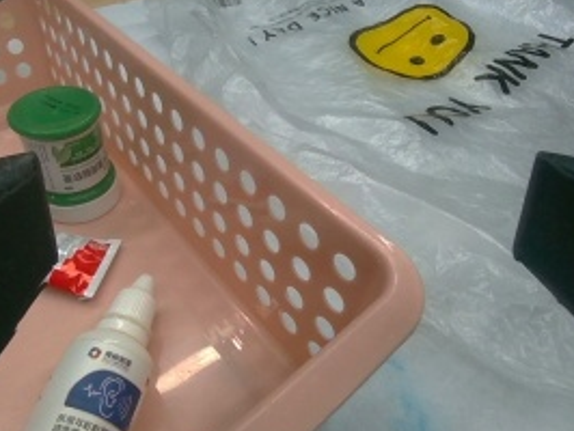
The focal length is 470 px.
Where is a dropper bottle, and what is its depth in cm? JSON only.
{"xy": [96, 386], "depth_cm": 14.5}
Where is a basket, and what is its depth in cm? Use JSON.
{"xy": [322, 263], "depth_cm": 14.4}
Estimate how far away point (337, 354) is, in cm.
10.1
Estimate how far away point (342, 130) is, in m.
0.29
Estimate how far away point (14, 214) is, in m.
0.07
